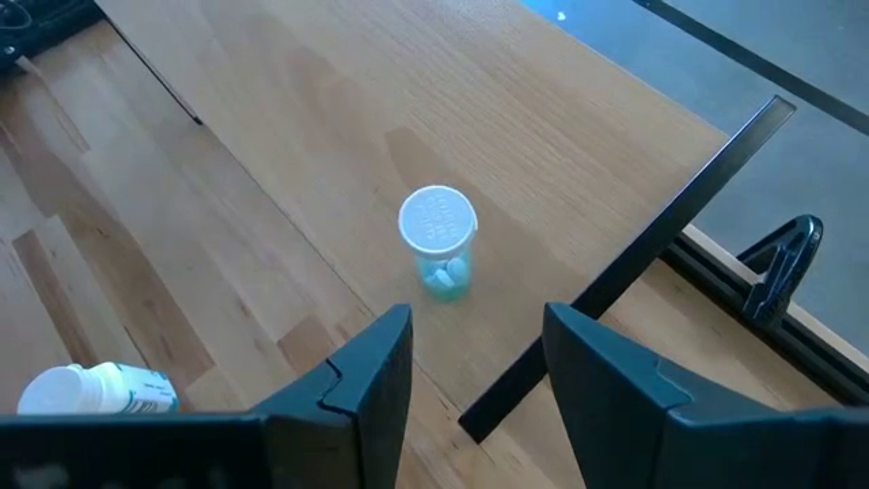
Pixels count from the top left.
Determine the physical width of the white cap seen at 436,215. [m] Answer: 0.026 meters.
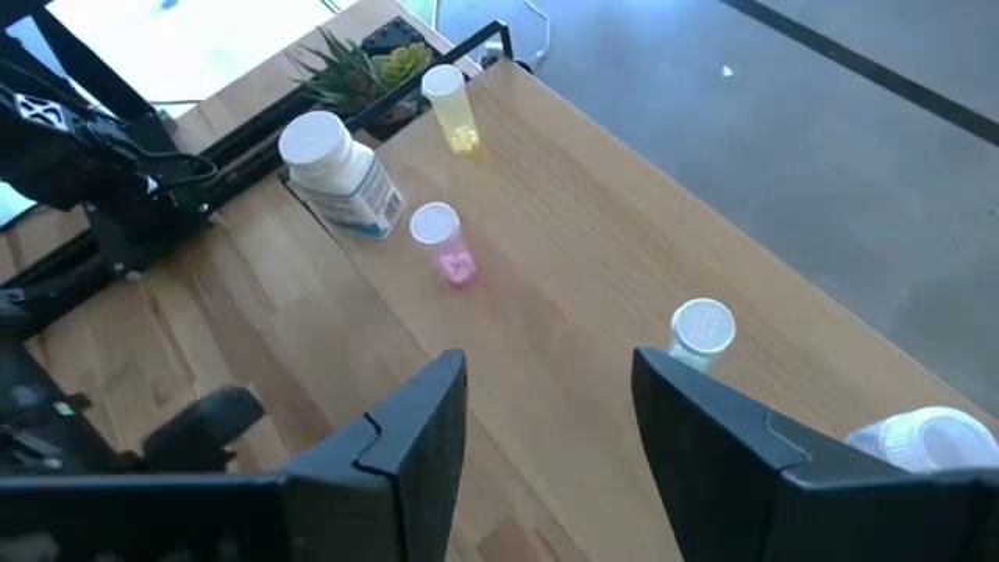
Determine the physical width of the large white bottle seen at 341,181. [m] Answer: 0.052 meters.
